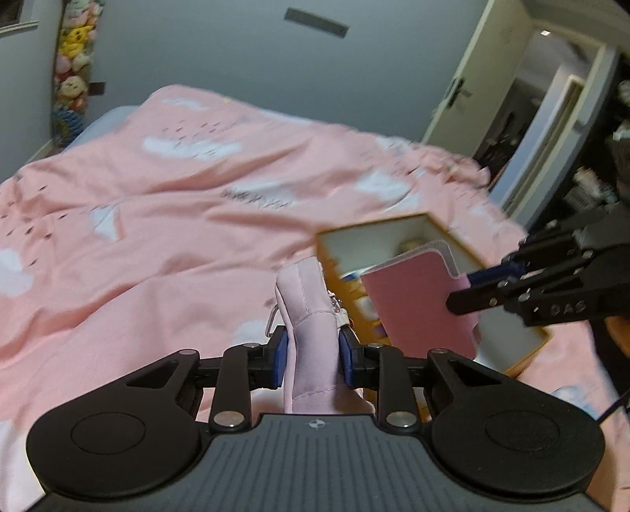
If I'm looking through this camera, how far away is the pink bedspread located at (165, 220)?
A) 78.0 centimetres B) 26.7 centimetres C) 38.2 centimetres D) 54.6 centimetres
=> C) 38.2 centimetres
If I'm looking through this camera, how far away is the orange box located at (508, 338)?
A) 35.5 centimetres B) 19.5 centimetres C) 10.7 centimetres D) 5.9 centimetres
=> A) 35.5 centimetres
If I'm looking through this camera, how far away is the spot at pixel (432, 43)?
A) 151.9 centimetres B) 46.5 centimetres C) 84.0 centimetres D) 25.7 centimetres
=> A) 151.9 centimetres
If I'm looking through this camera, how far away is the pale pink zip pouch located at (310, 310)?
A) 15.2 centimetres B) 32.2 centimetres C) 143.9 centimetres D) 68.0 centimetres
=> A) 15.2 centimetres
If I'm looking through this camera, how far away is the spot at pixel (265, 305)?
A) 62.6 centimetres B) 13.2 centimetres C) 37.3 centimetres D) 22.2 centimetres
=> C) 37.3 centimetres
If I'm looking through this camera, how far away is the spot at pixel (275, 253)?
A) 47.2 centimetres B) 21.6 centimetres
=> A) 47.2 centimetres
